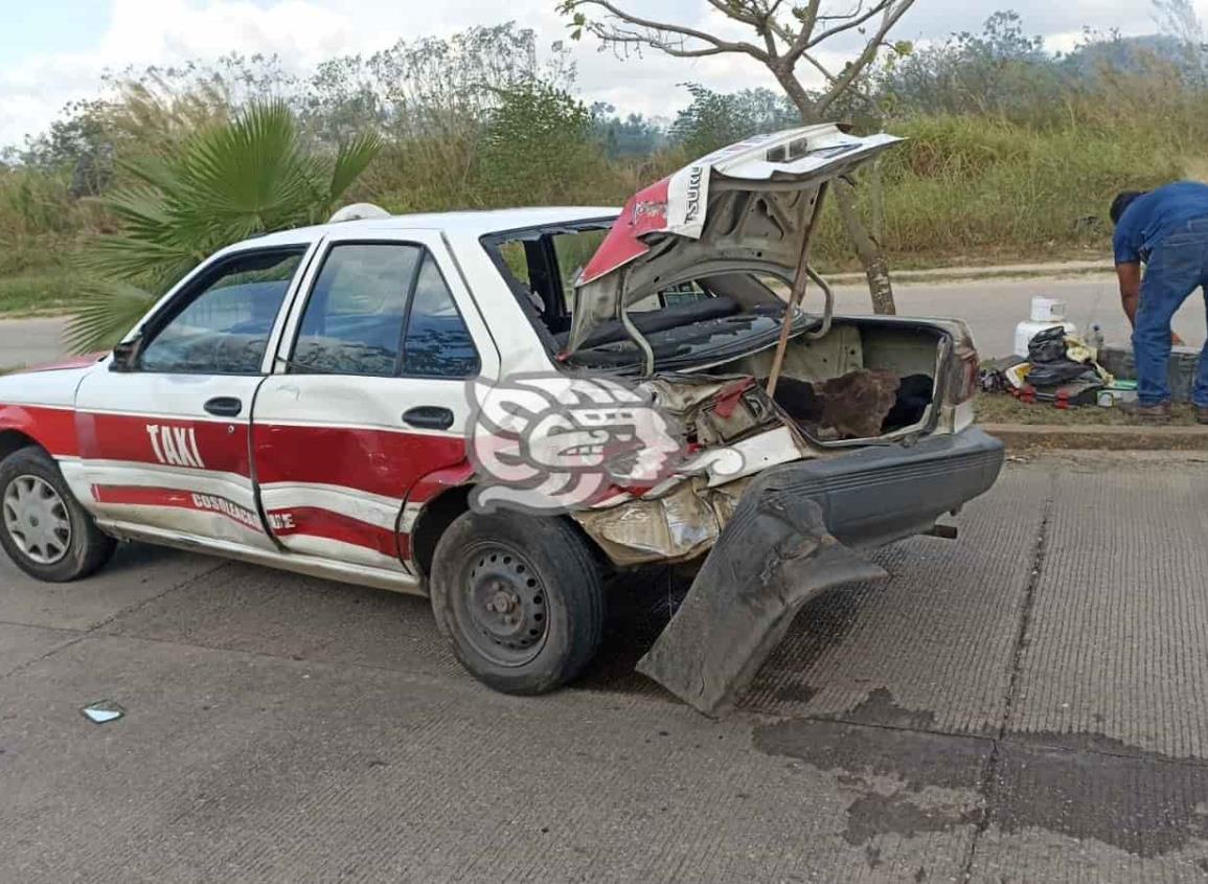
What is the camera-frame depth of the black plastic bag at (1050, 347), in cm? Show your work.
Opposite edges: (1027, 345), (1068, 345)
Physical span parallel to the image plane ≈ 26.2 cm
Apparent span = 1068 - 1027 = 41 px
Focal length ≈ 1200 px
Distance = focal length · physical span / apparent span = 1200 · 26.2 / 41 = 766.8 cm
